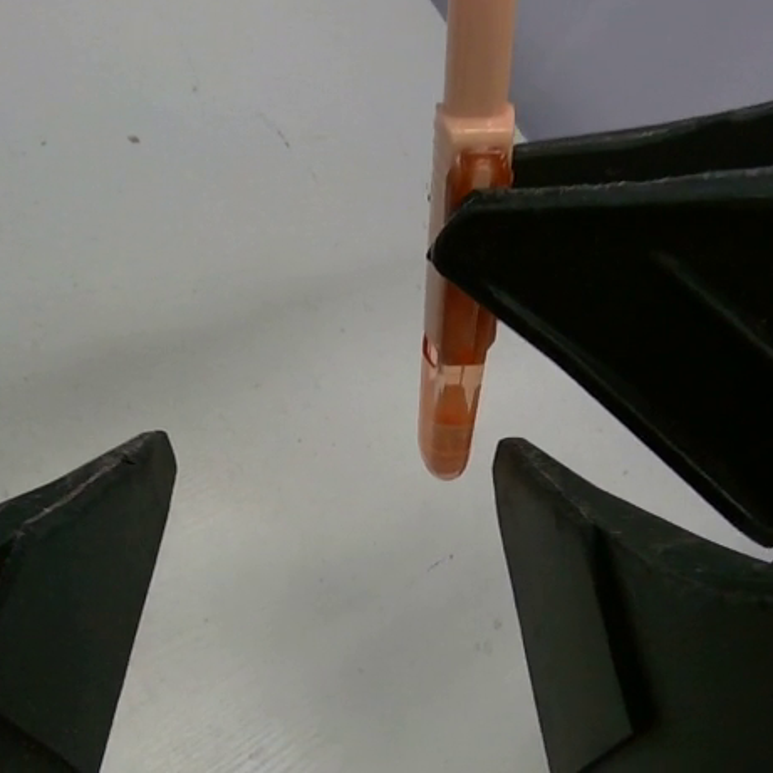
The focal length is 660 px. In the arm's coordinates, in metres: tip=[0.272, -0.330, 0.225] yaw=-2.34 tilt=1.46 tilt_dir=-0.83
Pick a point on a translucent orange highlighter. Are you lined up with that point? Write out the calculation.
Translucent orange highlighter: pixel (473, 119)
Spot straight below the gripper: (129, 618)
Error right in the picture ≈ -0.009 m (measured in the arm's xy plane; from this camera angle, the point appears right of the landing spot)
Error up in the picture ≈ 0.030 m
Picture right, in the arm's axes = (cos(yaw), sin(yaw)) = (cos(-2.34), sin(-2.34)) = (-0.696, -0.718)
Picture up, in the arm's axes = (-sin(yaw), cos(yaw)) = (0.718, -0.696)
Move = error right × picture right + error up × picture up = -0.009 × (-0.696, -0.718) + 0.030 × (0.718, -0.696) = (0.028, -0.014) m
Target = tip + move = (0.272, -0.330) + (0.028, -0.014) = (0.300, -0.344) m
Distance to move = √(0.028² + (-0.014)²) = 0.031 m
Lined up (within 0.02 m)? 0.031 ≥ 0.02, so no
